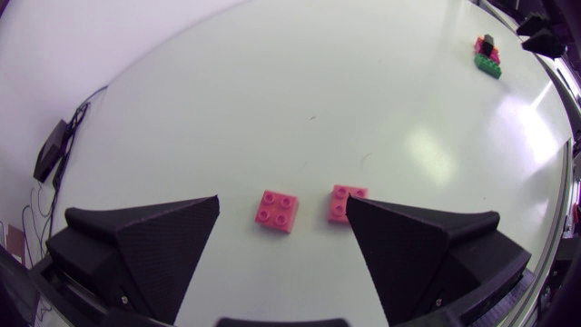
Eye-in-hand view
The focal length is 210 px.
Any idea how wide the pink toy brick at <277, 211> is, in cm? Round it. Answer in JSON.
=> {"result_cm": 3}
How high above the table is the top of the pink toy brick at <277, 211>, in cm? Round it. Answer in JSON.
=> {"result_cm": 2}
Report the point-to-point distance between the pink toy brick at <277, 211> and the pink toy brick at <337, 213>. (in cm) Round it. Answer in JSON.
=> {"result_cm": 5}
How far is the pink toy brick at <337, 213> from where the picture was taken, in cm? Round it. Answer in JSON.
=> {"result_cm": 17}
